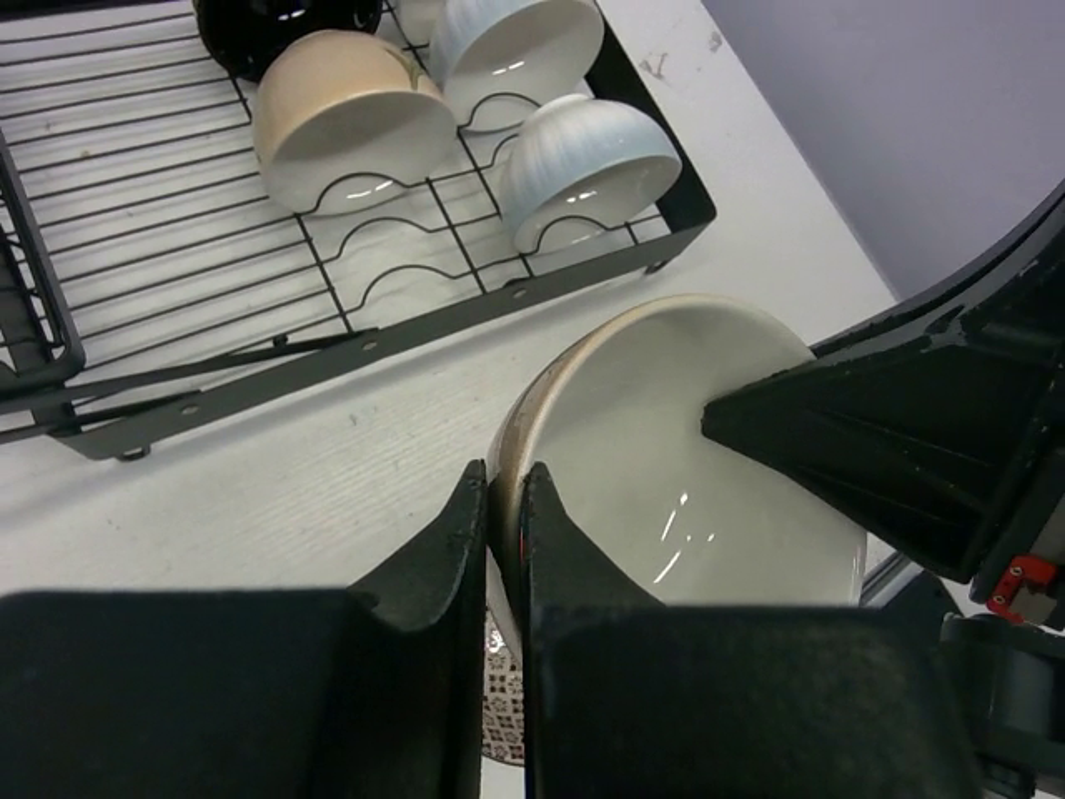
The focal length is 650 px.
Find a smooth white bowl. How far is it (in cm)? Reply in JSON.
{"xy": [516, 42], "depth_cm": 39.9}
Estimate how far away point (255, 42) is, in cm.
41.2
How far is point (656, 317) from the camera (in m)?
0.163
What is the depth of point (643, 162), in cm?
37.7
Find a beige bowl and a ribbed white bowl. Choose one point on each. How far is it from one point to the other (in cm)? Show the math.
Beige bowl: at (350, 120), depth ≈ 34.9 cm
Ribbed white bowl: at (591, 153), depth ≈ 36.4 cm
Difference in the image plane ≈ 13.2 cm
Depth difference = 36.4 - 34.9 = 1.5 cm
Total distance = sqrt(difference in the image plane^2 + depth difference^2) = sqrt(13.2^2 + 1.5^2) = 13.3 cm
